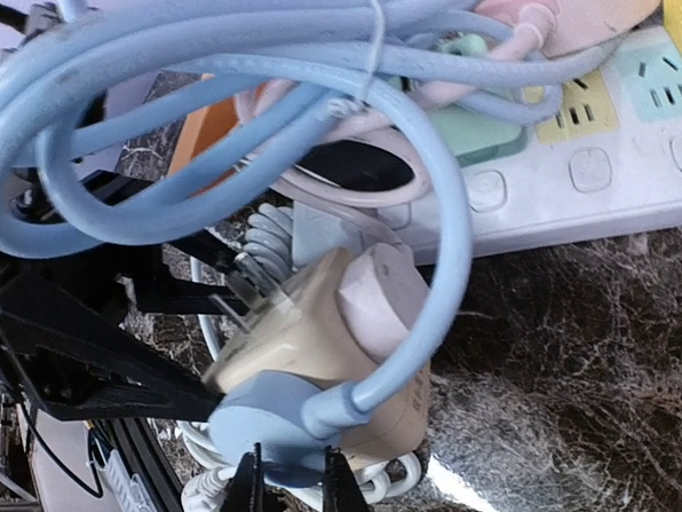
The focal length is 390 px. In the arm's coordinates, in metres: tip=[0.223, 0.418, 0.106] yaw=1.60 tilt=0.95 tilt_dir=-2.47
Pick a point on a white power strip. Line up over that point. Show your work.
White power strip: pixel (596, 173)
Going straight down, the gripper lands at: (306, 470)
Offset right in the image: about 0.084 m
Offset up in the image: about 0.087 m
Image right, in the arm's axes = (cos(yaw), sin(yaw)) = (cos(1.60), sin(1.60)) = (-0.029, 1.000)
Image up, in the arm's axes = (-sin(yaw), cos(yaw)) = (-1.000, -0.029)
Move = offset right * image right + offset up * image up = 0.084 * (-0.029, 1.000) + 0.087 * (-1.000, -0.029) = (-0.089, 0.081) m
Target = tip + move = (0.223, 0.418) + (-0.089, 0.081) = (0.134, 0.499) m
Length of the move = sqrt((-0.089)^2 + 0.081^2) = 0.120 m
Already lined up (within 0.02 m)? 0.120 >= 0.02, so no
